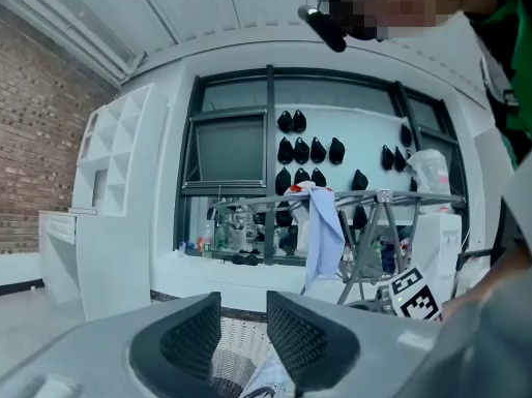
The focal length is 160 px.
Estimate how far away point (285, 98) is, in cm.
156.8
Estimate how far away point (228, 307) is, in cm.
108.0
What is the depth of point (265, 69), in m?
1.489
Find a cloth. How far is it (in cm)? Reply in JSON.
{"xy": [326, 237], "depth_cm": 48.5}
